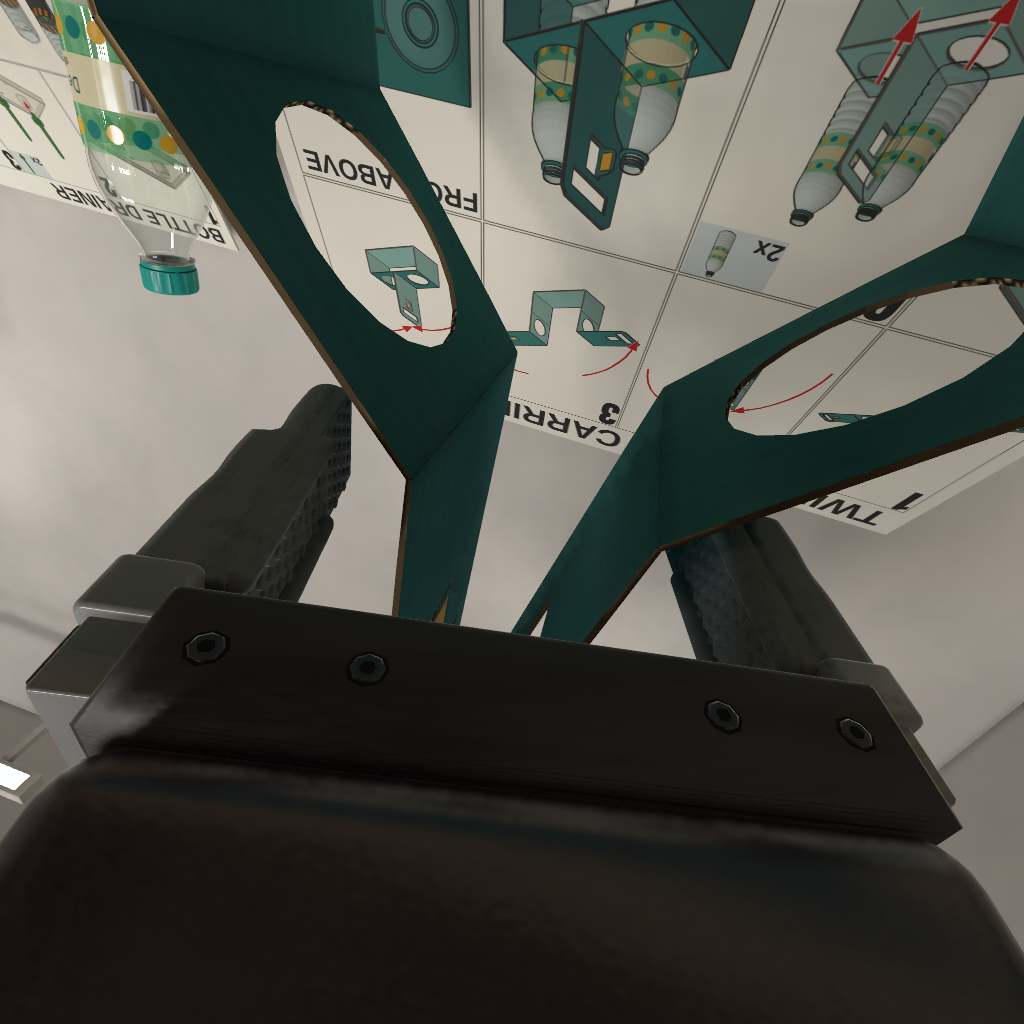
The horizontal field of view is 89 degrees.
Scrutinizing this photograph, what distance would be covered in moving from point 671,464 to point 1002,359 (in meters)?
0.068

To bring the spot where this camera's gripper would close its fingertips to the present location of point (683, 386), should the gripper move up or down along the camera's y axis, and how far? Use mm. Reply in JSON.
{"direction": "up", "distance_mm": 31}

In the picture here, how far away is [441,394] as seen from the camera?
0.146 meters

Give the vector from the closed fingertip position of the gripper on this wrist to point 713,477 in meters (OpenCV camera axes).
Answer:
(0.047, 0.006, -0.027)

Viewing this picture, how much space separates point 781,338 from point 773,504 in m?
0.093

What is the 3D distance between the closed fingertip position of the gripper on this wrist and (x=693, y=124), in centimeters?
15.8

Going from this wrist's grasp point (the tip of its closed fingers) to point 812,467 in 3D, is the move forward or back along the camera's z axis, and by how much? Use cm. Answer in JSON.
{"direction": "back", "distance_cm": 4.7}

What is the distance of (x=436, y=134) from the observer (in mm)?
236

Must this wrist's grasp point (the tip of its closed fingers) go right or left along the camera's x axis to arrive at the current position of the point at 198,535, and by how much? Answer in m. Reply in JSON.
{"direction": "left", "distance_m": 0.052}

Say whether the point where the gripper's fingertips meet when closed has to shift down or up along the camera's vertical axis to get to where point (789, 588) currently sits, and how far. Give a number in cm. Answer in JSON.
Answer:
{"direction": "down", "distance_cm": 2.9}

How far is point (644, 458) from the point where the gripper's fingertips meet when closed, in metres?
0.046

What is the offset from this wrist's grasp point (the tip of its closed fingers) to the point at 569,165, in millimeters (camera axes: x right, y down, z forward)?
(24, -137, 76)

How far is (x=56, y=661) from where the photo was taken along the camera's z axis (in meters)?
0.064

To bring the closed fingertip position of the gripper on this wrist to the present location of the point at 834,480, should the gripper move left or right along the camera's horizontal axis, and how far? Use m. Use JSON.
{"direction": "right", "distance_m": 0.060}

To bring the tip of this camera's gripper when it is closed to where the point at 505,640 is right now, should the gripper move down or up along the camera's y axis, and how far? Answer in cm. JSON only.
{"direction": "down", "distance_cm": 3.1}

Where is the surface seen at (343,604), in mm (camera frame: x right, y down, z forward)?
(-335, 184, 1042)

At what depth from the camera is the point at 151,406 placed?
0.897 metres

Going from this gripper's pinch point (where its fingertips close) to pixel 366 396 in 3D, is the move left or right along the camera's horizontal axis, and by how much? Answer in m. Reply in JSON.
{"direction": "left", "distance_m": 0.034}

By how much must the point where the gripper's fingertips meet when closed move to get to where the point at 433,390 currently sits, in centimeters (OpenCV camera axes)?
(-2.3, -1.9, -1.0)

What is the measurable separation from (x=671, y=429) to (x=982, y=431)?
0.268 feet
